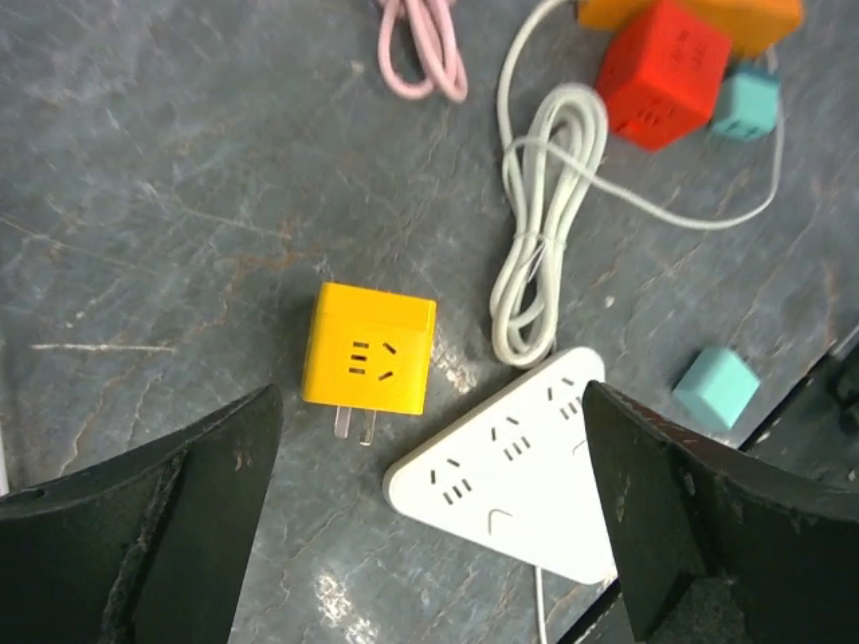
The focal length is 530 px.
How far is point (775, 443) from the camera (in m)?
0.40
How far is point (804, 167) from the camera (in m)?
0.42
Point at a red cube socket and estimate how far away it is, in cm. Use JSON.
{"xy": [666, 59], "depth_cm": 31.8}
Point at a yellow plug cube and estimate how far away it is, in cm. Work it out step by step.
Position in the image: (371, 336)
Endpoints: (308, 341), (429, 358)
Span in the image = √((429 − 308)² + (358 − 341)²) = 122 px
Real span ≈ 6.0 cm
Depth = focal length × real span / span in the image = 530 × 6.0 / 122 = 26.1 cm
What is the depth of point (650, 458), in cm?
10.2
